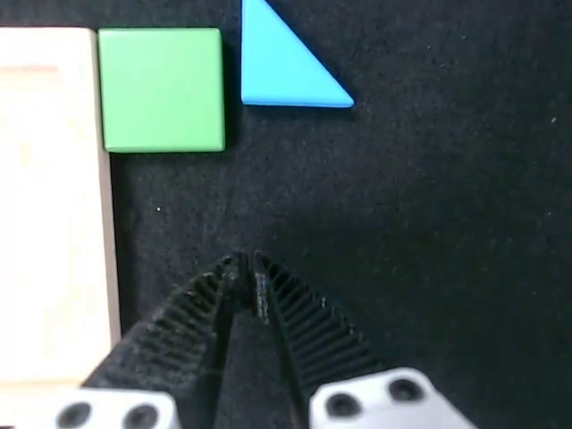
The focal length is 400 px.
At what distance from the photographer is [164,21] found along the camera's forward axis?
128 mm

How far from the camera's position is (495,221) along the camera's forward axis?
13.9 centimetres

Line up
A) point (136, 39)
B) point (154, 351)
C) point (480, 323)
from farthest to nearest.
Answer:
point (480, 323) > point (136, 39) > point (154, 351)

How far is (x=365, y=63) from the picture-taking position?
5.22 inches

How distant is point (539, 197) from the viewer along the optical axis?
13.9 cm

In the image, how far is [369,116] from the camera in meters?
0.134

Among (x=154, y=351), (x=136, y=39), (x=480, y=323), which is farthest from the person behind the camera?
(x=480, y=323)

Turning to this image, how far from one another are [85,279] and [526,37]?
0.164 meters

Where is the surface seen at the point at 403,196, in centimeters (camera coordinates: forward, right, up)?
(13.7, 4.1, 0.4)

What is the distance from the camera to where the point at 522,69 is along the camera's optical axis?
0.135m

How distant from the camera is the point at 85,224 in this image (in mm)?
129

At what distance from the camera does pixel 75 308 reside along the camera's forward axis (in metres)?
0.130

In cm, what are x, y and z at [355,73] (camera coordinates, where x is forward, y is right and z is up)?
(13.3, 2.4, 4.4)

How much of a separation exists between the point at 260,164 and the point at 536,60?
9.8cm

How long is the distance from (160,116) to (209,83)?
0.018m

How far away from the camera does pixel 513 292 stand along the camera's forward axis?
0.465ft

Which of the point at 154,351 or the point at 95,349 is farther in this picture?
the point at 95,349

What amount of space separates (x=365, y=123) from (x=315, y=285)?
57mm

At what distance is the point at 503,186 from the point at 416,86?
0.045 m

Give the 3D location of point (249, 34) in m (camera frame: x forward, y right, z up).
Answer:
(0.121, -0.009, 0.052)

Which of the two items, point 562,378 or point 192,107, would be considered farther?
point 562,378
